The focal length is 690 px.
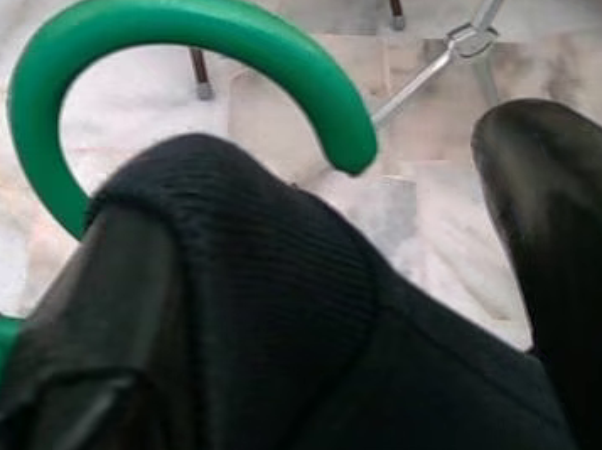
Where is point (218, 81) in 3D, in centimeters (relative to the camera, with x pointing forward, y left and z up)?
(115.0, 14.1, 24.7)

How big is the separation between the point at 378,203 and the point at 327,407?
39.24 inches

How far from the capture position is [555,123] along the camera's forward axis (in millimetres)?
88

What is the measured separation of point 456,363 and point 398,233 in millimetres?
973

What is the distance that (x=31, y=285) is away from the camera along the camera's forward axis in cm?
94.4

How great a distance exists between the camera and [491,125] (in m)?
0.098

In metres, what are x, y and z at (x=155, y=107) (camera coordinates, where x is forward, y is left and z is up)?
(1.103, 0.238, 0.195)

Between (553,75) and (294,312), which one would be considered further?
(553,75)

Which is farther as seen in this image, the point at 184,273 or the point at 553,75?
the point at 553,75

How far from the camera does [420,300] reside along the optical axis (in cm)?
10.5

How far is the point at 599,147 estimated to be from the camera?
0.080 m

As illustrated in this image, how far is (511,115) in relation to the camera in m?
0.095

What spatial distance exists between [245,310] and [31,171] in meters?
0.045

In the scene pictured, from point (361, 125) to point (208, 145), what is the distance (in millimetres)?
23

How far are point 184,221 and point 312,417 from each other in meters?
0.037

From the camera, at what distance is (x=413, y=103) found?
47.30 inches

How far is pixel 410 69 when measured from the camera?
123.7 centimetres

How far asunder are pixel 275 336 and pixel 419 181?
3.468 feet

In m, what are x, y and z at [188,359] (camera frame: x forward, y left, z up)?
(0.067, 0.011, -0.013)

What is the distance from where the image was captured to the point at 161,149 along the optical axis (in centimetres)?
8.4
